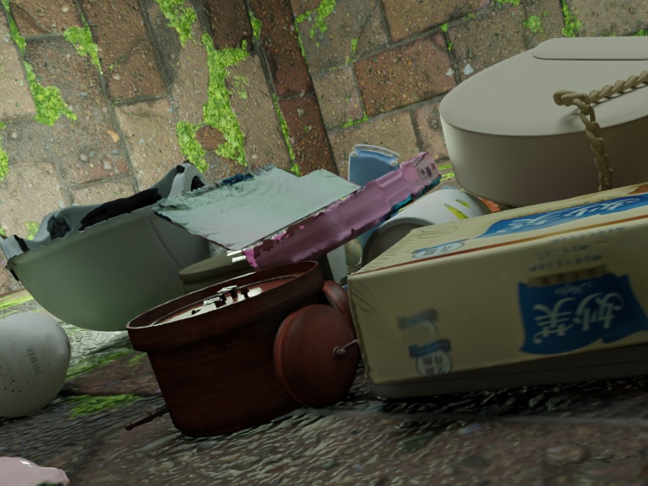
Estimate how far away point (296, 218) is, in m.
0.593
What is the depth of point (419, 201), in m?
0.766
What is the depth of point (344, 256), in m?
0.788
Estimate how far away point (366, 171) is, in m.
0.838
